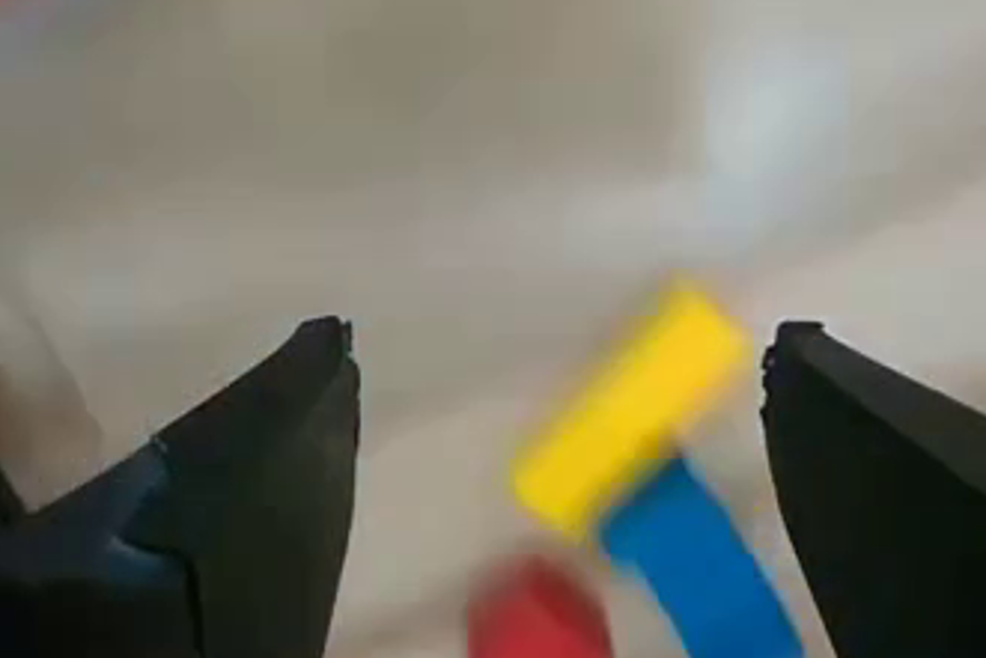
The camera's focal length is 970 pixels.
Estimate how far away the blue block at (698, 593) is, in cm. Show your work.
True size ≈ 2.9 cm
Edges: (669, 614), (752, 556)
Apparent size = √((752 - 669)² + (614 - 556)²) = 101 px
Depth = focal length × true size / apparent size = 970 × 2.9 / 101 = 27.9 cm
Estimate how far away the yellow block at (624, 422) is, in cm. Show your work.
True size ≈ 7.6 cm
Edges: (539, 517), (723, 314)
Apparent size = √((723 - 539)² + (517 - 314)²) = 274 px
Depth = focal length × true size / apparent size = 970 × 7.6 / 274 = 26.9 cm
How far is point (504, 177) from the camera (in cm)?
26.6
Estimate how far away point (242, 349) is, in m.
0.277
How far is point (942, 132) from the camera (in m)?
0.261
